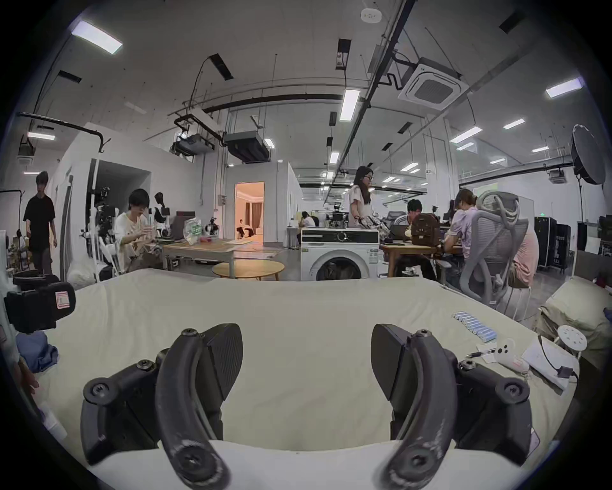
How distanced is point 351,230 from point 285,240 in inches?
194.80

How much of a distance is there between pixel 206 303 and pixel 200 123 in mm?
5007

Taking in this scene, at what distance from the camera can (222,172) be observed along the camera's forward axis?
18.621ft

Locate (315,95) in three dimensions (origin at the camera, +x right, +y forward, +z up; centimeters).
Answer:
(19.2, 298.8, 315.7)

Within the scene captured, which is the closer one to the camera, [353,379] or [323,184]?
[353,379]

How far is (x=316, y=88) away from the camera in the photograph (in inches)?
132.97

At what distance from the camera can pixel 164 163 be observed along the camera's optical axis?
3.772m

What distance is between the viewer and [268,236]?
20.077 ft

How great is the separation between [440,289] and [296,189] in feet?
22.571

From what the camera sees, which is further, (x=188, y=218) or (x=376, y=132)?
(x=376, y=132)

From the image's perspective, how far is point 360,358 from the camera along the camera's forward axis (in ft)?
1.200

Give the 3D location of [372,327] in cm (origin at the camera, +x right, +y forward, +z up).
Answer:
(20.4, 49.9, -25.4)

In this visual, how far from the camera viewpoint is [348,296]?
764 millimetres

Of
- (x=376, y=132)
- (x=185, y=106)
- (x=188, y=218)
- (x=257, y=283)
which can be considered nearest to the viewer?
(x=257, y=283)

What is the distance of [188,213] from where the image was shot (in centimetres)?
467.7

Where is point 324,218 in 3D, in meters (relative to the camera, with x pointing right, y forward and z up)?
(0.270, 2.602, 0.390)

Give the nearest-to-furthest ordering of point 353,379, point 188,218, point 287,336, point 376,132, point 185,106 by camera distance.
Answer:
point 353,379, point 287,336, point 188,218, point 185,106, point 376,132

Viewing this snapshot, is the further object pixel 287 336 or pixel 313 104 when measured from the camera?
pixel 313 104

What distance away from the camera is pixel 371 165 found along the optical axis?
24.991 feet

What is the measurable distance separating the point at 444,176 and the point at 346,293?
6.621 m

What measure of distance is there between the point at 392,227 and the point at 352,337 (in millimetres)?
1326

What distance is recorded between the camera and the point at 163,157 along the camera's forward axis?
3714 millimetres

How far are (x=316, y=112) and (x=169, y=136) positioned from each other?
506.4cm
